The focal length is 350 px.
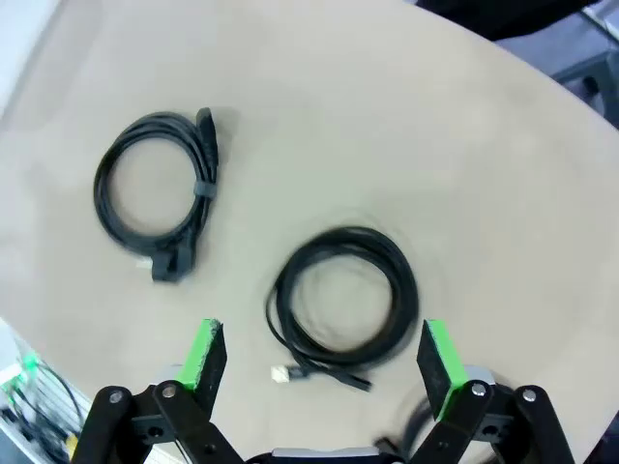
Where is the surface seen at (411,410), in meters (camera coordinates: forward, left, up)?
(0.325, -0.104, -0.174)

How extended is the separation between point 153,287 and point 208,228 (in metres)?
0.093

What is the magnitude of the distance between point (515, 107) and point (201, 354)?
0.350 m

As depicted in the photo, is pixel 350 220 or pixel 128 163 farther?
pixel 128 163

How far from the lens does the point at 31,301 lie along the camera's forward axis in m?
0.379

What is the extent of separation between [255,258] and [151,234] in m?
0.119

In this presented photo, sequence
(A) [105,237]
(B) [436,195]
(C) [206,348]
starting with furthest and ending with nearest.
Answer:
(A) [105,237] → (B) [436,195] → (C) [206,348]

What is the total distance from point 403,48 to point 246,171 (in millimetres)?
200

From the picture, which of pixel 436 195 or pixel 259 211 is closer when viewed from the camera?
pixel 436 195

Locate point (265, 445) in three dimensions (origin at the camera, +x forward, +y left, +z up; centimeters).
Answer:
(34.6, 5.1, -22.8)

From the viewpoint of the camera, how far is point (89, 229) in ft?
1.175

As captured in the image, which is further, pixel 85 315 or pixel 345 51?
pixel 85 315

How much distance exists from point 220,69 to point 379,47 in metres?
0.164

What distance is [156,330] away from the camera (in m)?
0.354

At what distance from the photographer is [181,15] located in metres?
0.331

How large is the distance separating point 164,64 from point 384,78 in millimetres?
239

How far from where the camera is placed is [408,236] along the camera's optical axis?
31.7cm

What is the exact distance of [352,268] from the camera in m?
0.325

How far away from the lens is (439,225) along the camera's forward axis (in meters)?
0.313

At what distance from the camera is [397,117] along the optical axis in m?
0.311

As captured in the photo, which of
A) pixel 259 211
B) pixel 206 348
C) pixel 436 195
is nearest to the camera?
pixel 206 348

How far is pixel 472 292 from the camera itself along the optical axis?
0.312 metres

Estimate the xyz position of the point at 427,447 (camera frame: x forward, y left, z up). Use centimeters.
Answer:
(7.7, -3.0, -5.3)
